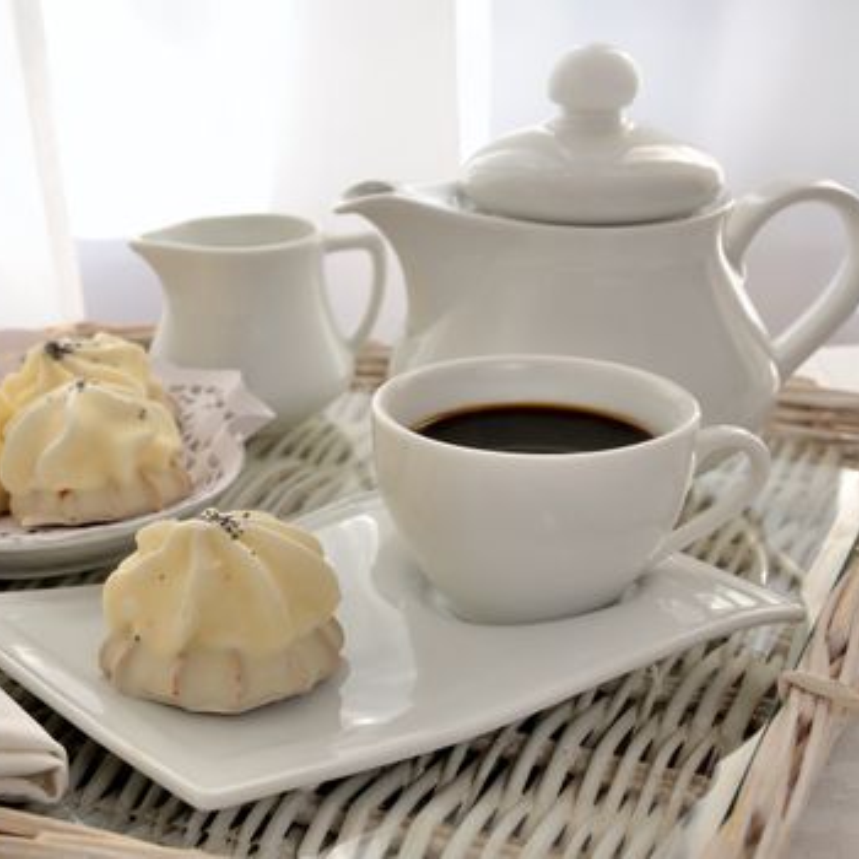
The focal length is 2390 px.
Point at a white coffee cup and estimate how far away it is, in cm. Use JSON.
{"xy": [546, 499], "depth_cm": 62.6}
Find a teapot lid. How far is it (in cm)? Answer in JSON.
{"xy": [590, 155], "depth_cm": 72.2}
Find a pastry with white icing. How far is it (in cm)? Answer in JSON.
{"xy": [222, 614], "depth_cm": 61.5}
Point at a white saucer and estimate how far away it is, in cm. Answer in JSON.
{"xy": [379, 673], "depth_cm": 63.5}
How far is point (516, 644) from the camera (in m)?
0.64
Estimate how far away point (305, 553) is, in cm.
63.4
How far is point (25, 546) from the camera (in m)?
0.69
